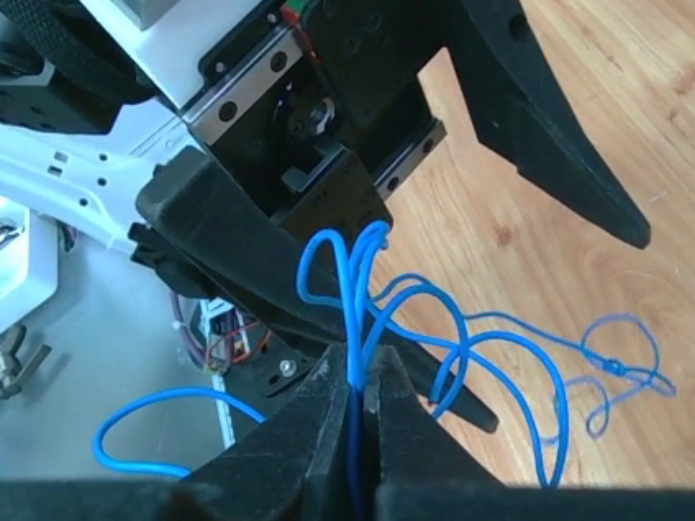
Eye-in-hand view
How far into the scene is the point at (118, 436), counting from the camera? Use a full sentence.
In this image, the depth of the point at (118, 436) is roughly 26.1 inches.
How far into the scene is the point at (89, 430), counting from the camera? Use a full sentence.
In this image, the depth of the point at (89, 430) is roughly 27.2 inches.
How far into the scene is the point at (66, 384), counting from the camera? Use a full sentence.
In this image, the depth of the point at (66, 384) is roughly 29.3 inches.
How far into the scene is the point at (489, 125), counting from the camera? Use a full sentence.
In this image, the depth of the point at (489, 125) is roughly 9.6 inches.
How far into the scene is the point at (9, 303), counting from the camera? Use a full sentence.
In this image, the depth of the point at (9, 303) is roughly 32.1 inches.
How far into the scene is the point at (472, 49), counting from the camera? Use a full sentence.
In this image, the depth of the point at (472, 49) is roughly 8.4 inches.
